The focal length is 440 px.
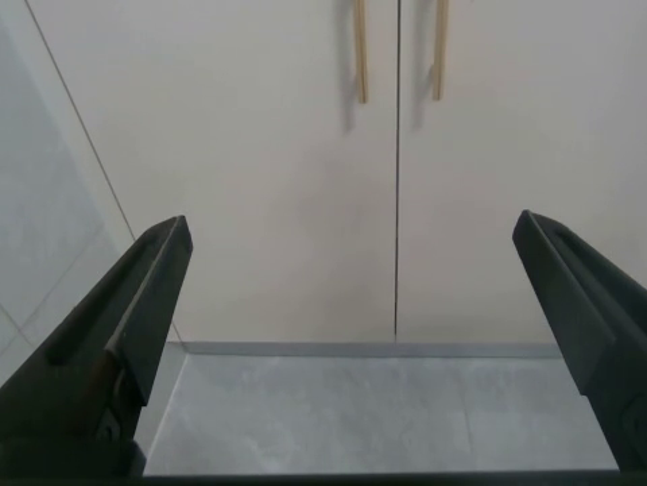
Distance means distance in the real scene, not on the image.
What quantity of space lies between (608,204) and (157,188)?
2.047 ft

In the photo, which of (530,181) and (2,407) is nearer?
(2,407)

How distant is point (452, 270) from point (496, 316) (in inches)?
5.35

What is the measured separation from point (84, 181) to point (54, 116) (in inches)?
3.75

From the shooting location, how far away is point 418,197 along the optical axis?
0.592 m

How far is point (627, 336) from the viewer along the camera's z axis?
7.8 centimetres

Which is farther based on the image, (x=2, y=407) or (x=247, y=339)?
(x=247, y=339)

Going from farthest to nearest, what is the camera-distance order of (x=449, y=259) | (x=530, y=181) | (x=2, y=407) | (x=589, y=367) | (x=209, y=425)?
(x=209, y=425), (x=449, y=259), (x=530, y=181), (x=589, y=367), (x=2, y=407)

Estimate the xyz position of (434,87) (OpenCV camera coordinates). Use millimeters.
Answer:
(123, -172, 479)

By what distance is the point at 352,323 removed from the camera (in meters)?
0.759

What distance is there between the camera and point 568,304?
0.096 m

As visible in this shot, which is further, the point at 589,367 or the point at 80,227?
the point at 80,227

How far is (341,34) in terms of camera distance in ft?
1.546

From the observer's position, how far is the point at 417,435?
0.749 m

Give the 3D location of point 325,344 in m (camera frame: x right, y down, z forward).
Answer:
(0.004, 0.204, 0.863)

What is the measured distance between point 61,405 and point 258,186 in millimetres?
546

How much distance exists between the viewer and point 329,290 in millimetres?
714

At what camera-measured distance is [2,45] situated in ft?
1.582

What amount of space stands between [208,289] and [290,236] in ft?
0.616

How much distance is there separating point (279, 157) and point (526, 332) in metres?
0.521

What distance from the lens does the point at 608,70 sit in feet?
1.558

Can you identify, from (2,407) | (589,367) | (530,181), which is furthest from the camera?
(530,181)

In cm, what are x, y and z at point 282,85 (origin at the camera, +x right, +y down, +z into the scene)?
(-4.8, -18.5, 51.1)
